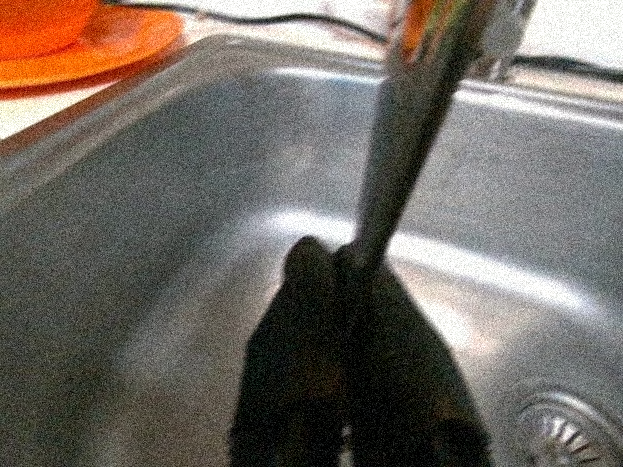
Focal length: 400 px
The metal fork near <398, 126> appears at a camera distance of 69 millimetres.
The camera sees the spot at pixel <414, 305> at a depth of 71 millimetres.
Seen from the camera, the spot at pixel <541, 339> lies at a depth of 375 millimetres.
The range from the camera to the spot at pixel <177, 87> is 290 millimetres.
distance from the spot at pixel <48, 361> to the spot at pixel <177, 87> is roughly 199 millimetres
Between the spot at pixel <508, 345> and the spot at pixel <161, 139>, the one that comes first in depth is the spot at pixel <161, 139>.
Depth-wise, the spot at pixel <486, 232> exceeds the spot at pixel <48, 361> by 183 millimetres.
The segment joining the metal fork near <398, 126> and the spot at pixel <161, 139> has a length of 245 millimetres.
